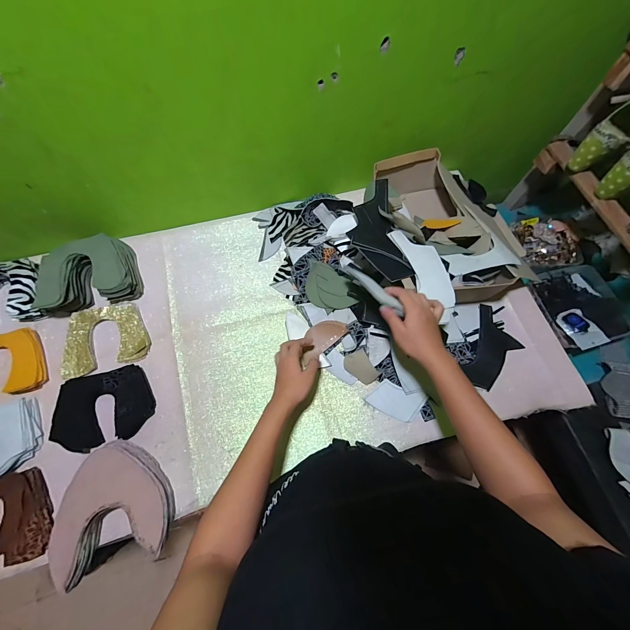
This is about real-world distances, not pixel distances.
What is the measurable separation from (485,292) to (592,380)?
0.400 m

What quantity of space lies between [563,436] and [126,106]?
110.0cm

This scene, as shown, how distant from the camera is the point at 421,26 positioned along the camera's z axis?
48.6 centimetres

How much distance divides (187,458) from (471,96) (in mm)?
910

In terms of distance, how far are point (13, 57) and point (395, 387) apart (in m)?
0.753

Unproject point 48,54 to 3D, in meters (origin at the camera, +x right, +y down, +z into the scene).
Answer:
(-0.351, -0.344, 0.383)

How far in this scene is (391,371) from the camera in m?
0.572

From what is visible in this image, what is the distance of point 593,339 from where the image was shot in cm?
66.9

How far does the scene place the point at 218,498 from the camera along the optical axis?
0.358m

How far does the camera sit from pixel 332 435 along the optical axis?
1.781ft

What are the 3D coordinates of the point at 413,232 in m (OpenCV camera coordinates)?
(0.187, -0.156, 0.552)

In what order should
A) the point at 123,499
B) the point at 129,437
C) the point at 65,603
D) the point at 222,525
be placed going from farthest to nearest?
1. the point at 65,603
2. the point at 129,437
3. the point at 123,499
4. the point at 222,525

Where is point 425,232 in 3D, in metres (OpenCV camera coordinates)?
(0.236, -0.176, 0.617)

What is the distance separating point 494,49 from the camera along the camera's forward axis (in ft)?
1.759

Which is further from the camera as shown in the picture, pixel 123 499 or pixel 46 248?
pixel 46 248

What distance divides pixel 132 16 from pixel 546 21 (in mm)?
682

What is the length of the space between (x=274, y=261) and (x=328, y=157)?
27.8 cm

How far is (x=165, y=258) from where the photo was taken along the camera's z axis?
670mm

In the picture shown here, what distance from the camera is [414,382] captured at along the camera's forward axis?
561 millimetres

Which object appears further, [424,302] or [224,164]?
[224,164]

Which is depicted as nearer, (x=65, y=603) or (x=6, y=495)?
(x=6, y=495)

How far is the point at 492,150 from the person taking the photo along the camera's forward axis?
745 millimetres

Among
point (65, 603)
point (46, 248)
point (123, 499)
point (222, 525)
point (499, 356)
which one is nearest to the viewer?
point (222, 525)
